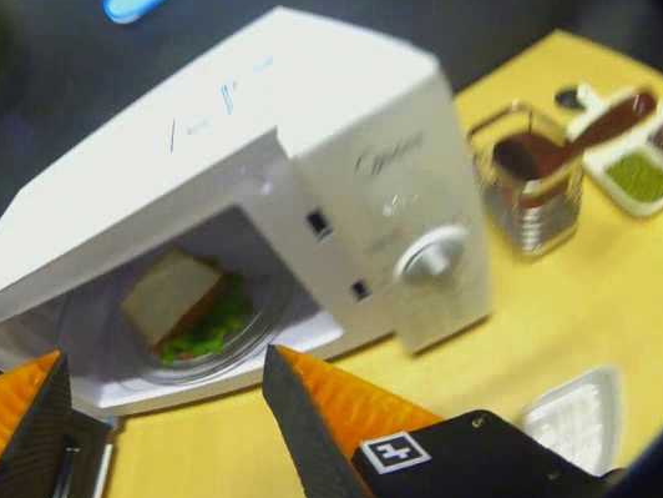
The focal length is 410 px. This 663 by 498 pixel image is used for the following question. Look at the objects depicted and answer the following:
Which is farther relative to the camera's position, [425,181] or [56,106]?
[56,106]

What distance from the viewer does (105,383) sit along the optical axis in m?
0.361

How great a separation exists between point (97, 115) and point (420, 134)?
18.06 inches

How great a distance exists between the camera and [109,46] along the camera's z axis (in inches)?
15.19

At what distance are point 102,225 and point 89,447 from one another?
11.34 inches

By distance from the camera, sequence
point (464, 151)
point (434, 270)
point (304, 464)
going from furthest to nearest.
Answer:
point (434, 270), point (464, 151), point (304, 464)

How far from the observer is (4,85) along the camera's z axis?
35.1cm

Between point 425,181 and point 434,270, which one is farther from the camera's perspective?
point 434,270

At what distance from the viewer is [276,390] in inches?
5.79

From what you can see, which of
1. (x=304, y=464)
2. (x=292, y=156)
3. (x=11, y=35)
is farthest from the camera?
(x=11, y=35)

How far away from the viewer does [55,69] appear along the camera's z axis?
37.2cm

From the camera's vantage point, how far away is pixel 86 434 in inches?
12.00

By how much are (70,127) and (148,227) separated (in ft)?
1.269

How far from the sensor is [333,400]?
0.121 metres

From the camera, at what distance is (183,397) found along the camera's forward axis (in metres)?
0.349

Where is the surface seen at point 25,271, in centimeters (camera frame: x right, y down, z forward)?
(-18.1, 2.2, 19.0)

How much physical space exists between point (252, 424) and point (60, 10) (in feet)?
1.947

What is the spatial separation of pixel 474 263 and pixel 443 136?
11.1 centimetres

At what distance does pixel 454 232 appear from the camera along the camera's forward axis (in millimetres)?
226

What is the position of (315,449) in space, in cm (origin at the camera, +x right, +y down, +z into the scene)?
(0.2, 6.3, 10.1)

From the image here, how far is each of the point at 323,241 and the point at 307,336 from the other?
0.139 metres

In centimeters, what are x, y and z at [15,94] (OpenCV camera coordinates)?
(-40.4, -23.4, 36.6)

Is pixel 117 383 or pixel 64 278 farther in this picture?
pixel 117 383
